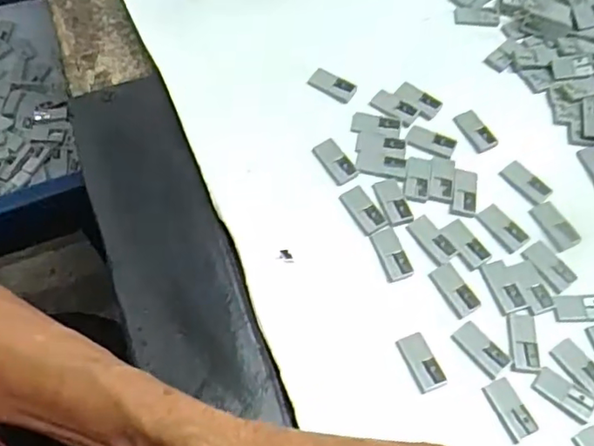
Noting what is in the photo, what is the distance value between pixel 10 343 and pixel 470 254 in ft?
0.714

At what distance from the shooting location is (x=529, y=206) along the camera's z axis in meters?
0.316

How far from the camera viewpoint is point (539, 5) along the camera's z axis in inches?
14.56

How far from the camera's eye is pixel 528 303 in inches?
11.43

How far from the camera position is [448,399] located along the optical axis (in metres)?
0.266

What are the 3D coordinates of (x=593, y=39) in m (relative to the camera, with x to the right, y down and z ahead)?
(0.188, -0.116, 0.367)

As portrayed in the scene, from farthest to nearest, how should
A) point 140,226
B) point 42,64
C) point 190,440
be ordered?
point 42,64
point 140,226
point 190,440

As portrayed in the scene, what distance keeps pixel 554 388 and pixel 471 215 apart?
0.095 meters

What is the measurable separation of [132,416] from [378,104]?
0.225 meters

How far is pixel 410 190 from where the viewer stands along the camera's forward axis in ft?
1.035

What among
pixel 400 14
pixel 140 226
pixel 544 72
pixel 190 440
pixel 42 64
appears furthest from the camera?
pixel 42 64

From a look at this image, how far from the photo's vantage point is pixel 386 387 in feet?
0.874

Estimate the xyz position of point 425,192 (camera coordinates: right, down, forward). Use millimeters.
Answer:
(70, -16, 316)

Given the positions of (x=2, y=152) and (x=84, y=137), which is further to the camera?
(x=2, y=152)

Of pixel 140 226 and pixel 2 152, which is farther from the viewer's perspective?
pixel 2 152

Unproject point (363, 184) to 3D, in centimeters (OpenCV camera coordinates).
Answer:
(3.6, -2.1, 31.6)

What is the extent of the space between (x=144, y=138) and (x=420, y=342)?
0.587 feet

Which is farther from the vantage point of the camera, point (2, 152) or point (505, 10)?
point (2, 152)

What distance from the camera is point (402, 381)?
269mm

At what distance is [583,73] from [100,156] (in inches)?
11.45

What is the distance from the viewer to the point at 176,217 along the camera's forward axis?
0.294 metres

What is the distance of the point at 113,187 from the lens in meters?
0.303

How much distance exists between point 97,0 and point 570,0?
0.307m
